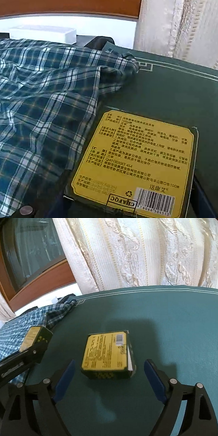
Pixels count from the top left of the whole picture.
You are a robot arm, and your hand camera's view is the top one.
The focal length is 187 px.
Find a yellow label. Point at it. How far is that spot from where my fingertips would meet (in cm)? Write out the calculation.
Where the fingertips would meet: at (131, 170), depth ≈ 13.1 cm
Yellow label: at (131, 161), depth ≈ 9.9 cm
Ahead = object depth - fingertip depth = 9.9 - 13.1 = -3.2 cm
Right of the fingertips ≈ 0.0 cm
Down from the fingertips ≈ -1.4 cm
Straight-line distance = √(ahead² + right² + down²) = √((-3.2)² + 0.0² + (-1.4)²) = 3.5 cm
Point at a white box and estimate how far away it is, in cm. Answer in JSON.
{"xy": [43, 34], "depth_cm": 31.4}
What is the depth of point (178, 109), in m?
0.247
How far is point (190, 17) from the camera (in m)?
0.294
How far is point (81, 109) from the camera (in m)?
0.173
